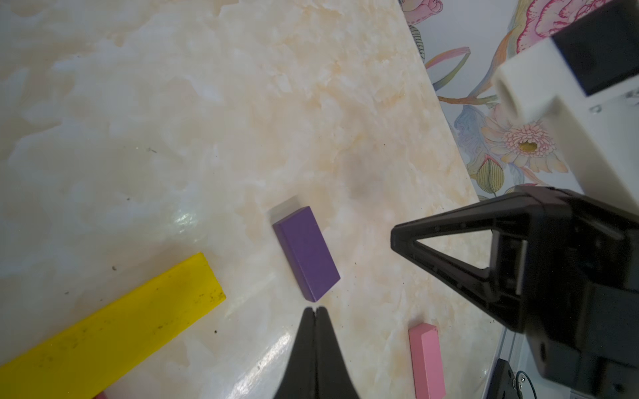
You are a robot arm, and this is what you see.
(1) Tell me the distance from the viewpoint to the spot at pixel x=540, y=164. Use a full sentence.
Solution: Seen from the camera, the spot at pixel x=540, y=164 lies at a depth of 14.4 inches.
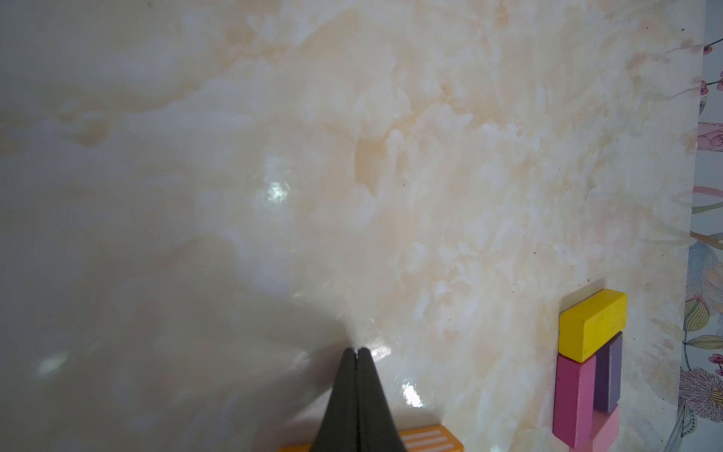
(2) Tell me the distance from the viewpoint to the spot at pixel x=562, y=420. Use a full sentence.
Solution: Seen from the camera, the spot at pixel x=562, y=420 lies at a depth of 7.4 inches.
